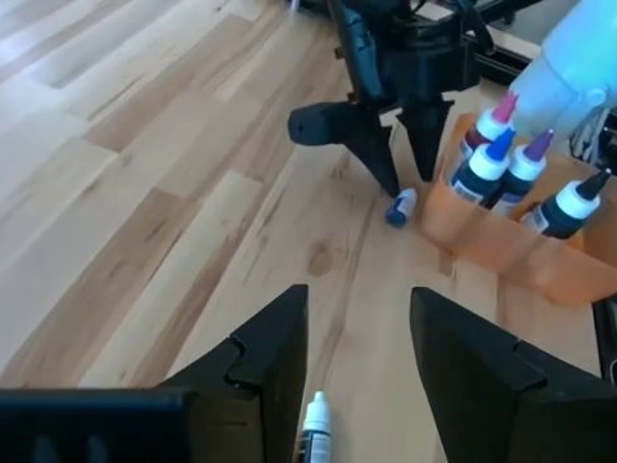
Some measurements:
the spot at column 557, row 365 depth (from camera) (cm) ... 6
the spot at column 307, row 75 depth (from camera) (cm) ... 49
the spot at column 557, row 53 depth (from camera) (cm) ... 38
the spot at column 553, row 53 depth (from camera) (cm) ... 39
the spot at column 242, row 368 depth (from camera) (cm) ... 6
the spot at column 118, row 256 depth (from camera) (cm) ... 31
